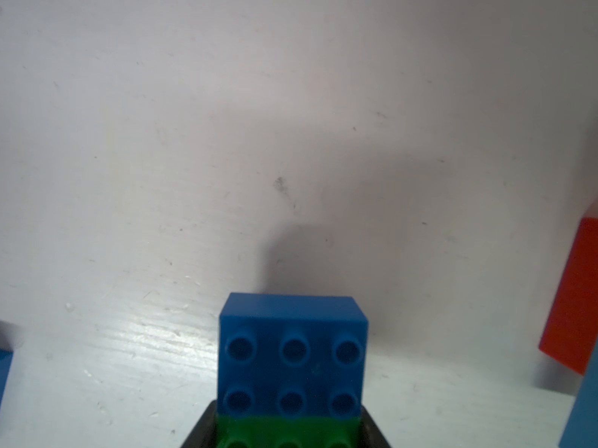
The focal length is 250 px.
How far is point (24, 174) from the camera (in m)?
0.096
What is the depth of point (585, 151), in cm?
10.7
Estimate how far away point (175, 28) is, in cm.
9.3
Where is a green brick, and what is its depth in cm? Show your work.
Location: (268, 433)
Opposite edges: (217, 433), (357, 435)
Span in pixels = sqrt((357 - 217)^2 + (435 - 433)^2) = 140 px
True span ≈ 4.1 cm
Depth = focal length * true span / span in pixels = 250 * 4.1 / 140 = 7.3 cm
